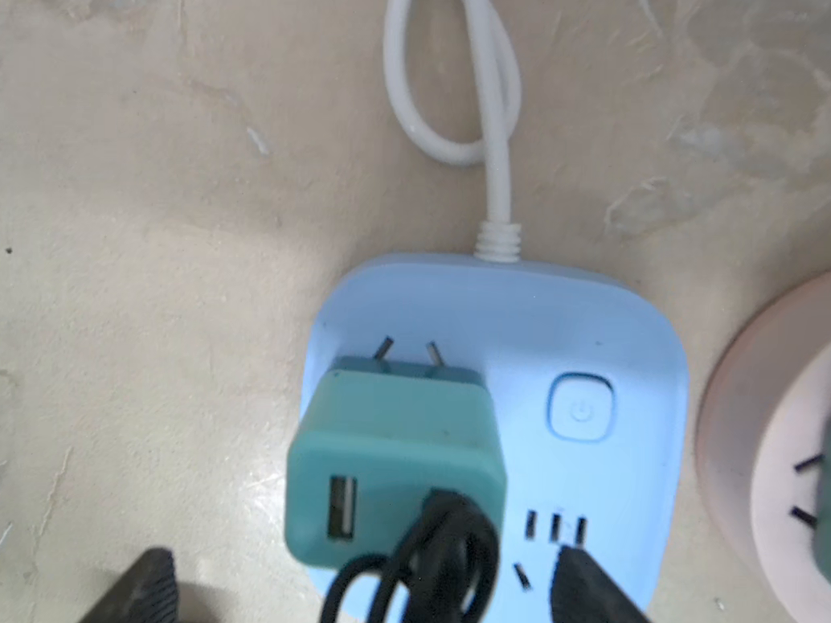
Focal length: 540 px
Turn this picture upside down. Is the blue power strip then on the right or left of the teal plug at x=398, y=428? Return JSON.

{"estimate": "left"}

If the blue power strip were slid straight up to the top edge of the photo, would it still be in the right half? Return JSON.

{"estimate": "yes"}

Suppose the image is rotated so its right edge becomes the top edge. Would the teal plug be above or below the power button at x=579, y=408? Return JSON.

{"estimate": "below"}

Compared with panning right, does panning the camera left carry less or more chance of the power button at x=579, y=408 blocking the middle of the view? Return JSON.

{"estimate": "less"}

